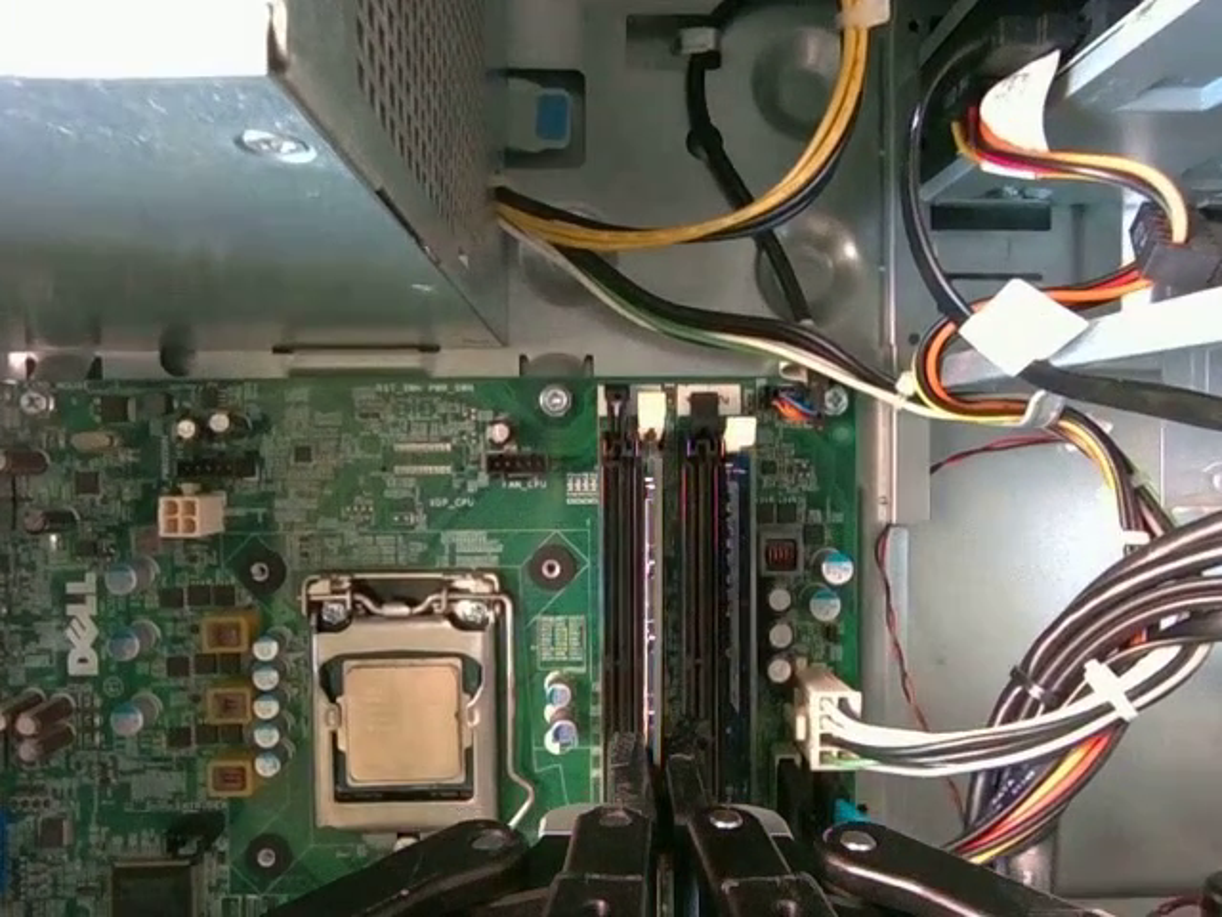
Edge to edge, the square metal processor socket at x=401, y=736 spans 0.031 metres.
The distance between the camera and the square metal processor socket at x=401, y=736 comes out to 0.192 metres.
